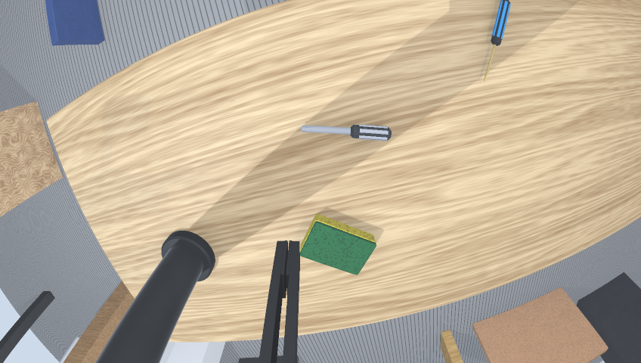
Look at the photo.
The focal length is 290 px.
Could you estimate how far the spot at pixel (577, 203) is from the camera? In mm, please. Answer in JSON. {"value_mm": 394}
Give the depth of the screwdriver at (354, 131) relative to the camera. In mm, please. Answer in JSON. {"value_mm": 340}
Distance of the sponge at (337, 245) from the lens? In mm, please. Answer in JSON. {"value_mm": 388}
What's the depth of the spot at pixel (360, 207) in this frame? In mm, please. Answer in JSON. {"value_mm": 397}
Quick one: depth of the spot at pixel (577, 116)? In mm, please. Answer in JSON. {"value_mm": 336}
Please tell me the depth of the spot at pixel (600, 69) as seen from the camera. In mm, please. Answer in JSON. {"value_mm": 302}
